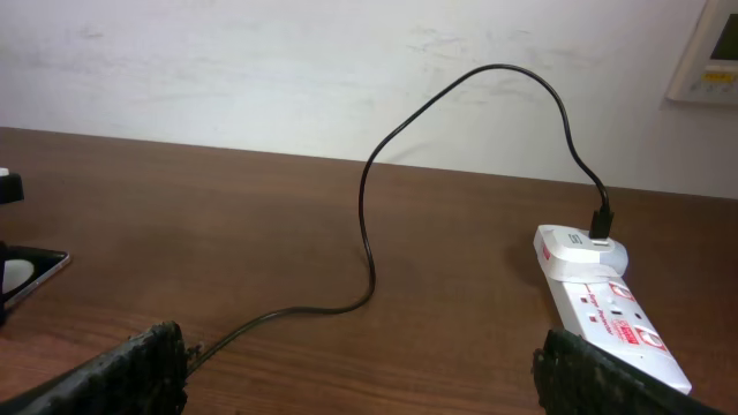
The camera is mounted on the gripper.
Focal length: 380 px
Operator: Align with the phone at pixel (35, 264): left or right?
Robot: Left
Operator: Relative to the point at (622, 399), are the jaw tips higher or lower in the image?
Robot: Higher
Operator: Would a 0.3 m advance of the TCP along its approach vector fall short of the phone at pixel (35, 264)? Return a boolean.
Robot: False
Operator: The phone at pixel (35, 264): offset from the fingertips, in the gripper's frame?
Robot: 0.325 m to the left, 0.131 m down and 0.232 m forward
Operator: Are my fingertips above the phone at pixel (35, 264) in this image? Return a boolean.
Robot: False
